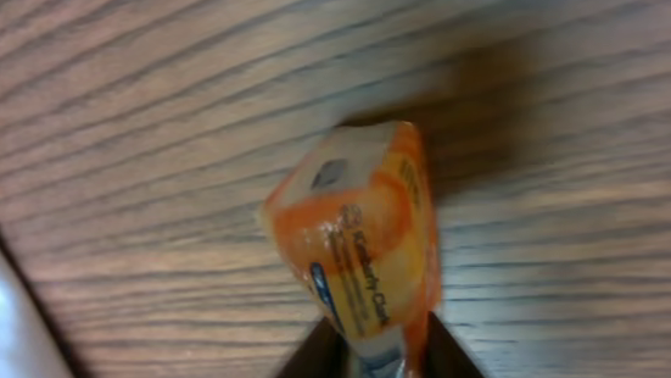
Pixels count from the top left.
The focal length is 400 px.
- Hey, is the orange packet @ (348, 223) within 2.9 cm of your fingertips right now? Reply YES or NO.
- NO.
